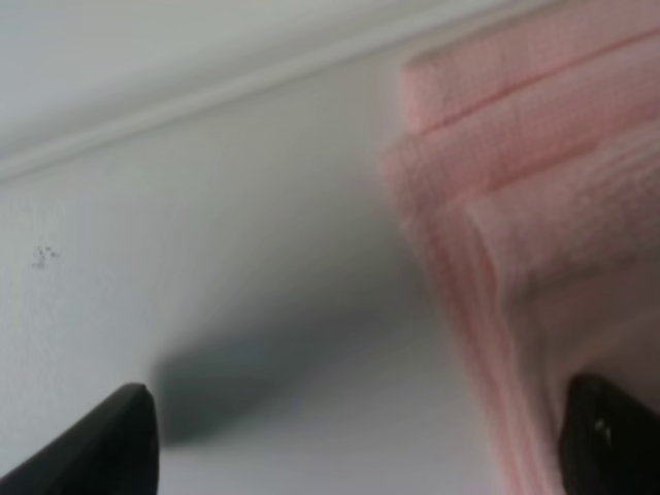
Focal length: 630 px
### For this image, determine the depth of the surface at 582,215. Answer in cm. Roughly is fine. Tell me briefly.
It's about 10 cm away.

### Quick sanity check: the surface at 498,77 more than 4.5 cm out from the camera? Yes or no?
yes

### What distance is there between the surface at 620,477 and the surface at 381,122 in cm? Roughly is fine. Tell me briefly.
That's roughly 6 cm.

### Work out how far the surface at 144,239 is from the camera's viewpoint. Answer in cm. Roughly is fine. Tell me briefly.
The depth is 11 cm.

